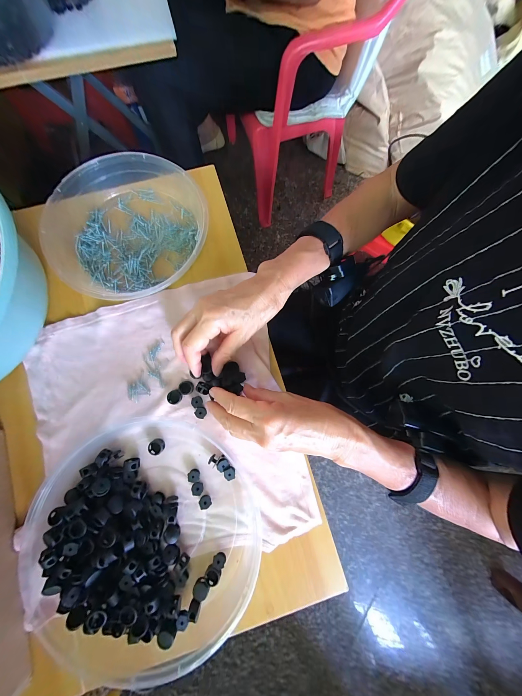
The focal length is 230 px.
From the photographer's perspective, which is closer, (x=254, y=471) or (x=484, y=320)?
(x=484, y=320)

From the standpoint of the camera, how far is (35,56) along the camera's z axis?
420 millimetres

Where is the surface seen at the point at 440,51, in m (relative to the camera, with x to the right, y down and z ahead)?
(0.485, -0.800, 0.623)

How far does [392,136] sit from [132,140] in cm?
101.8

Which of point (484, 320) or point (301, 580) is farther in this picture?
point (301, 580)

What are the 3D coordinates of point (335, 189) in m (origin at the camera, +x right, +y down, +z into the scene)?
(0.323, -0.685, 1.001)

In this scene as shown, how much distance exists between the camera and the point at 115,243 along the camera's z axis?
0.324 meters

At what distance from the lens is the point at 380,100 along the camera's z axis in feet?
2.420

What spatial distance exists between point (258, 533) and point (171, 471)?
0.407 feet

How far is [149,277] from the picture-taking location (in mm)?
314

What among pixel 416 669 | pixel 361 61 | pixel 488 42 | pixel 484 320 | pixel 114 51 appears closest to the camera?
pixel 484 320

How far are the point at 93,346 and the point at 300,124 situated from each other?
2.535ft

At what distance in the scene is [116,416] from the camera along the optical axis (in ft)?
0.934

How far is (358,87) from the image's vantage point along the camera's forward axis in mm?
584

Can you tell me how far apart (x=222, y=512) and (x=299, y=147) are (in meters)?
1.206

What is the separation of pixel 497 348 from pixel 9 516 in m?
0.498

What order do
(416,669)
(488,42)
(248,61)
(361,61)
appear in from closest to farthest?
(248,61) → (361,61) → (416,669) → (488,42)

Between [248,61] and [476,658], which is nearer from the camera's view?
[248,61]

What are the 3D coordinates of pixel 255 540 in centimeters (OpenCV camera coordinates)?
(-0.6, 22.1, 26.6)

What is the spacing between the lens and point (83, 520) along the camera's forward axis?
0.786 feet

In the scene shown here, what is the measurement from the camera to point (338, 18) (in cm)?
46.9

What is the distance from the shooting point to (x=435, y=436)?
251 millimetres

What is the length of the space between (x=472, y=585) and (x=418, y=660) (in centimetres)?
26.7
